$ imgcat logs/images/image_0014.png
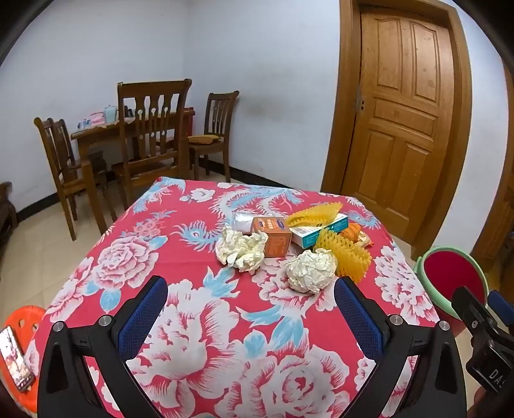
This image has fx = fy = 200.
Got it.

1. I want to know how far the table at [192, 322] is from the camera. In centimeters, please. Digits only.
18.9
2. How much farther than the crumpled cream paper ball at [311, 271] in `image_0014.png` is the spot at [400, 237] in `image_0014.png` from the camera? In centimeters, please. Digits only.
110.0
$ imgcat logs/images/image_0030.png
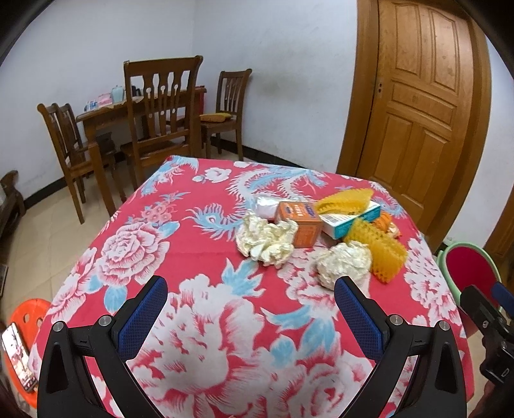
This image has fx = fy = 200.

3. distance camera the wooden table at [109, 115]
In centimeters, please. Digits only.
74.5
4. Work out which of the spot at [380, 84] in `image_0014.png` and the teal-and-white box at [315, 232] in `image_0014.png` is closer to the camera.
teal-and-white box at [315, 232] in `image_0014.png`
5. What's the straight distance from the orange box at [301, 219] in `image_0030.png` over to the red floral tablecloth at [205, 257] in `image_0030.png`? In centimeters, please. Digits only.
12.3
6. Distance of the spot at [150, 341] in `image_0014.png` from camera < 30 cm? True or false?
true
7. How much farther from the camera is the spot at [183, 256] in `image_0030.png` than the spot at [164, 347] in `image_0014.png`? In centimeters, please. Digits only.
7.5
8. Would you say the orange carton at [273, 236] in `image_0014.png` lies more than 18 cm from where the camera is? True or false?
true
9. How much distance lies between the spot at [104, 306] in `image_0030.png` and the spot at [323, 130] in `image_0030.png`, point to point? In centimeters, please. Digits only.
153.9
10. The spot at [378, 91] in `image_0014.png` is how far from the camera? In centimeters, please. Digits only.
105.2
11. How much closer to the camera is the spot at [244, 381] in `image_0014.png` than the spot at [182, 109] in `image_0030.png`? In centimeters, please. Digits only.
84.2
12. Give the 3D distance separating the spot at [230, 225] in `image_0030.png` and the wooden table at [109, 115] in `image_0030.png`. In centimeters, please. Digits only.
102.8
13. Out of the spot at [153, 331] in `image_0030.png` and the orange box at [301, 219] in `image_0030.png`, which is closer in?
spot at [153, 331] in `image_0030.png`
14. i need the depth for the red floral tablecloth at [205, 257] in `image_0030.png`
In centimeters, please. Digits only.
23.4
